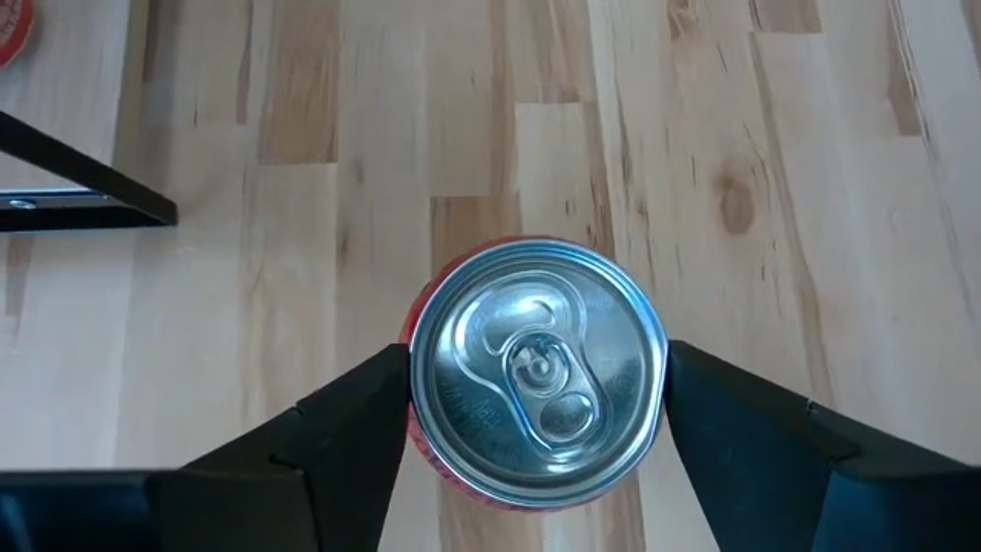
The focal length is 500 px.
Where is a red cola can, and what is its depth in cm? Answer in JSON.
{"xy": [532, 330], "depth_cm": 10.4}
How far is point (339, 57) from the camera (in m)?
0.250
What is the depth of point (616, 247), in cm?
24.1
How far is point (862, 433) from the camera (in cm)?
6.5
